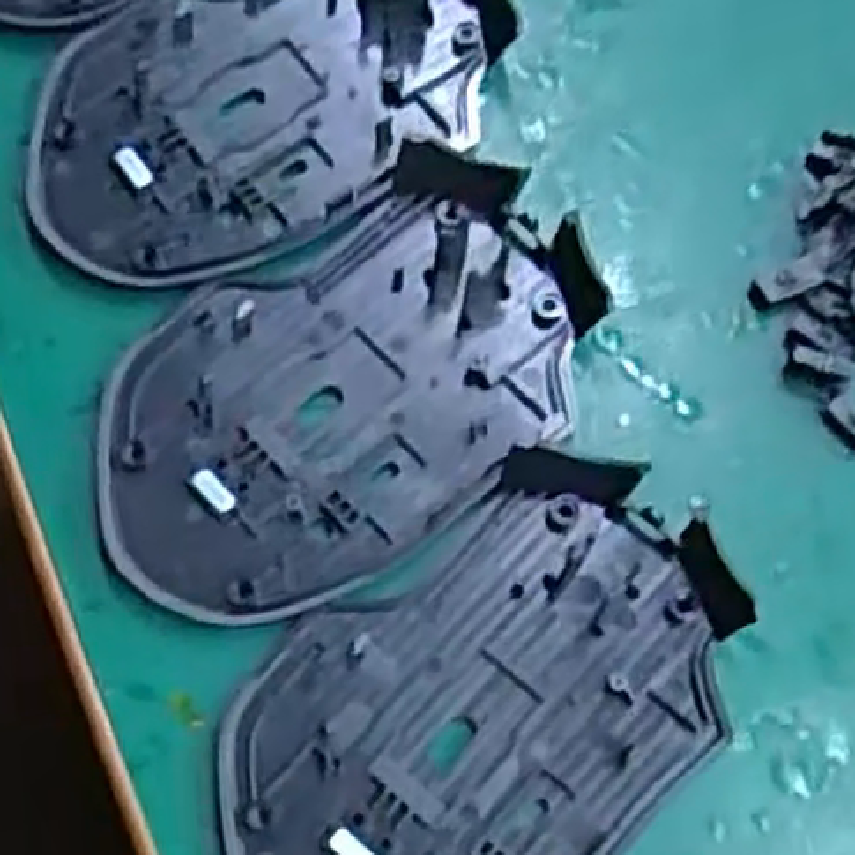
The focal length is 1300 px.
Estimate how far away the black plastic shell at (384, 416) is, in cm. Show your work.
Endpoints: (107, 563), (577, 227)
True size: about 12.3 cm
Apparent size = sqrt((577 - 107)^2 + (563 - 227)^2) = 578 px
Distance = focal length * true size / apparent size = 1300 * 12.3 / 578 = 27.7 cm
